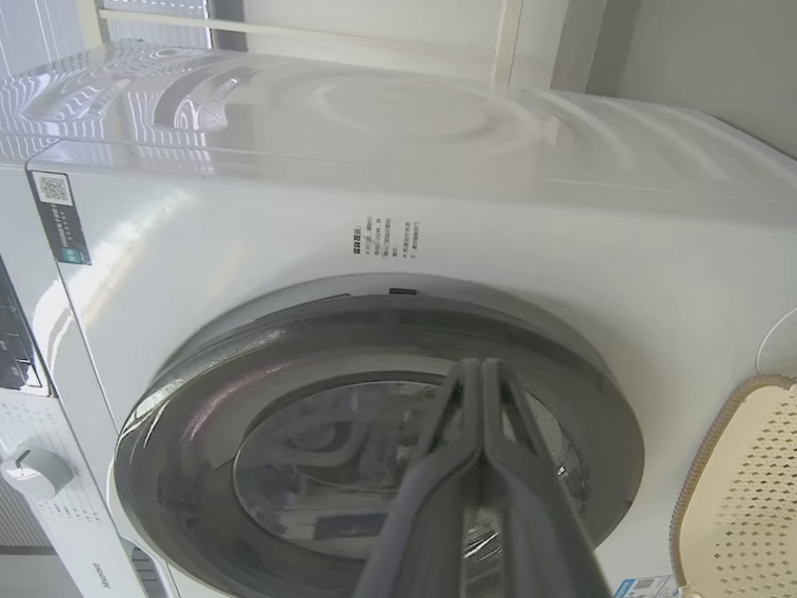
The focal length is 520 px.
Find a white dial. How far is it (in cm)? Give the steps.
Location: (35, 472)
Endpoints: (16, 452), (56, 492)
Apparent size = √((56 - 16)² + (492 - 452)²) = 57 px
True size ≈ 5.2 cm
Depth = focal length × true size / apparent size = 520 × 5.2 / 57 = 47.4 cm
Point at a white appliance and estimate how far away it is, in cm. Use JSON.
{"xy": [218, 237], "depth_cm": 36.1}
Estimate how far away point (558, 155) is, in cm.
49.3
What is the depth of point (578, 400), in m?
0.421
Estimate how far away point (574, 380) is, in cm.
40.7
